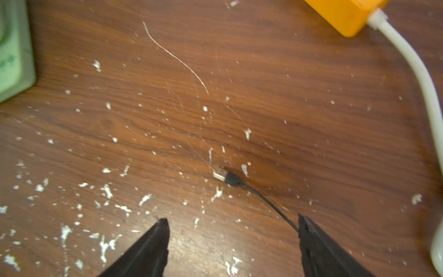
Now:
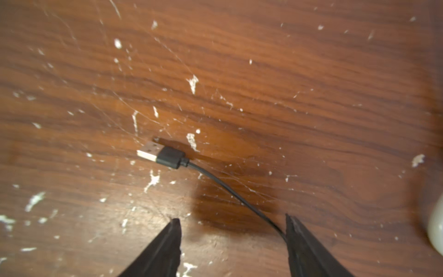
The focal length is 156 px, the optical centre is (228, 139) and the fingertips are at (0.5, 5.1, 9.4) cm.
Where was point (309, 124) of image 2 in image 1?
[326, 165]
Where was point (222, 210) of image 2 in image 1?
[262, 220]
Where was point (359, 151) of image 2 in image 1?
[366, 187]
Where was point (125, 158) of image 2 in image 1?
[201, 177]
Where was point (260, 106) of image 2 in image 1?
[291, 150]
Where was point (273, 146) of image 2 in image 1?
[300, 178]
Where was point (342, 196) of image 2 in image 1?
[354, 221]
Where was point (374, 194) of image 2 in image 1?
[381, 222]
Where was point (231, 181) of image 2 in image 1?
[270, 199]
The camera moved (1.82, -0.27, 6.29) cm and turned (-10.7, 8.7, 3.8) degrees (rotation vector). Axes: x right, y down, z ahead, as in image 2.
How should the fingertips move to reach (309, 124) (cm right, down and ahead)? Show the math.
In image 1: (326, 165)
Lens distortion: small
Without the rotation = (326, 165) rotated by (10.7, -8.7, -3.8) degrees = (295, 130)
Parallax in x = 295 − 309 = -14 px
Pixels from centre = 295 − 228 = 67 px
Depth = (focal length × move right − pixels from centre × move ahead) / parallax = (156 × 1.82 − 67 × 6.29) / (-14) = (283.92 − 421.43) / (-14) = -137.51 / (-14) = 9.8 cm
Right of the camera = (x − centre x) × depth / focal length = (309 − 228) × 9.8 / 156 = 5.1 cm
Down from the camera = (y − centre y) × depth / focal length = (124 − 139) × 9.8 / 156 = -0.9 cm
Offset = (right, down, depth) − fingertips = (5.1, -0.9, 9.8) − (0.5, 5.1, 9.4) = (4.6, -6.0, 0.4) cm
Would the fingertips close on that exact spot? no
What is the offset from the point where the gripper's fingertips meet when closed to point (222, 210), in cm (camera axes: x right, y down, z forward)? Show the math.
In image 1: (262, 220)
Lens distortion: small, but non-square pixels can throw off triangulation
Depth ≈ 10.9 cm
Right of the camera ≈ -0.5 cm
Down from the camera ≈ 4.7 cm
Offset = (right, down, depth) − fingertips = (-0.5, 4.7, 10.9) − (0.5, 5.1, 9.4) = (-1.0, -0.4, 1.5) cm
Would the fingertips close on that exact spot? maybe
